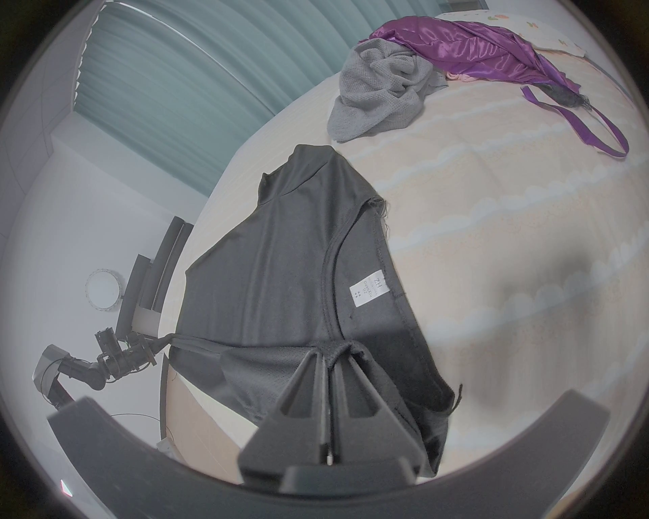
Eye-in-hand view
camera-to-point [241, 326] distance - 21.6 cm
camera-to-point [226, 208] distance - 52.5 cm
camera-to-point [239, 281] distance - 26.3 cm
camera-to-point [275, 234] distance - 25.7 cm
camera-to-point [274, 325] distance - 18.5 cm
camera-to-point [174, 307] distance - 53.9 cm
